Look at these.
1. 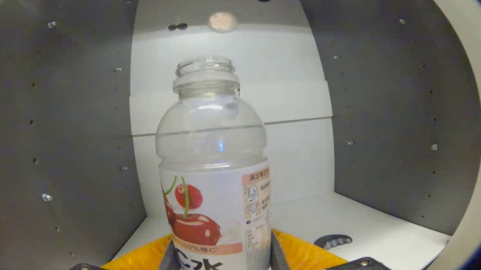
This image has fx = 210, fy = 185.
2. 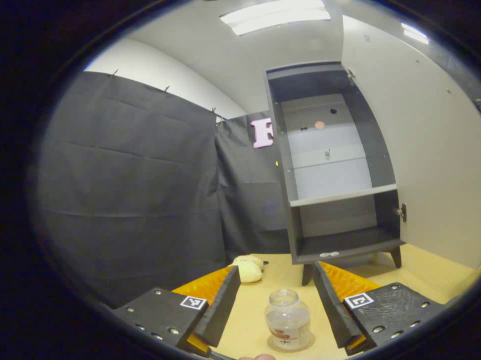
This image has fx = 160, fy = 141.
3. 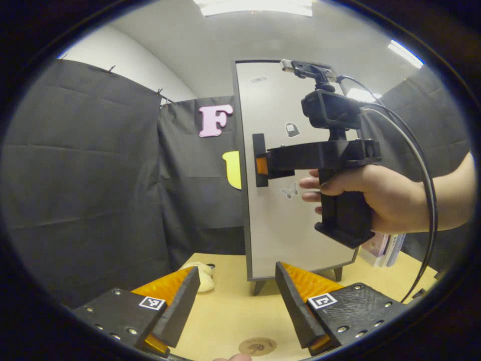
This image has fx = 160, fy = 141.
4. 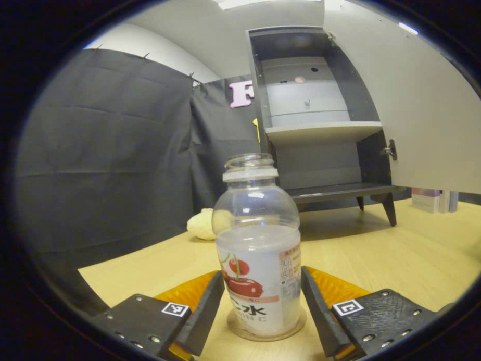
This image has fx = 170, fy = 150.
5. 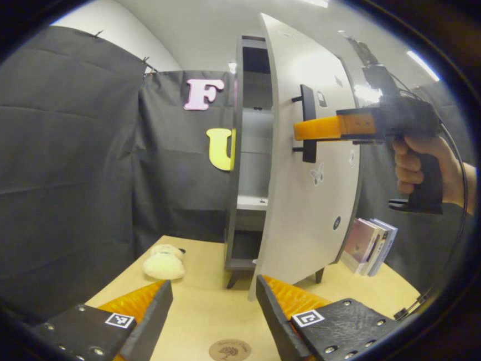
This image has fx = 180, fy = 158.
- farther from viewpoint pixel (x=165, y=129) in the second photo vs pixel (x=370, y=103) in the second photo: pixel (x=165, y=129) in the second photo
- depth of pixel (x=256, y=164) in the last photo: 72.5 centimetres
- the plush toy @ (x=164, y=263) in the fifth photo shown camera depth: 48.8 centimetres
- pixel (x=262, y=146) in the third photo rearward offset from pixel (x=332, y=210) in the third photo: 21.1 centimetres
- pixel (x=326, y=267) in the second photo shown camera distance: 10.6 centimetres
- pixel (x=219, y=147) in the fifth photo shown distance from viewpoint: 104.7 centimetres
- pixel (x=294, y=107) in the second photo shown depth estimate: 76.3 centimetres
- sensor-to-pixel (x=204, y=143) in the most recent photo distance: 104.8 centimetres
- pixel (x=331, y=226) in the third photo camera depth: 17.5 centimetres
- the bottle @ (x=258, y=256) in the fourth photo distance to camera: 9.4 centimetres
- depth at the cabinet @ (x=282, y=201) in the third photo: 41.1 centimetres
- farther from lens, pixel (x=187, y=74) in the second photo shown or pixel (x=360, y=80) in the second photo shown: pixel (x=187, y=74) in the second photo shown
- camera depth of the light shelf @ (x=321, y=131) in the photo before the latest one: 41.4 centimetres
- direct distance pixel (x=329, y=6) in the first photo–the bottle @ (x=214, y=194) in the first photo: 37.7 centimetres
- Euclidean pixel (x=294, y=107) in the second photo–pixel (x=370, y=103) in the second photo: 47.1 centimetres
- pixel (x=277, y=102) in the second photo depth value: 64.6 centimetres
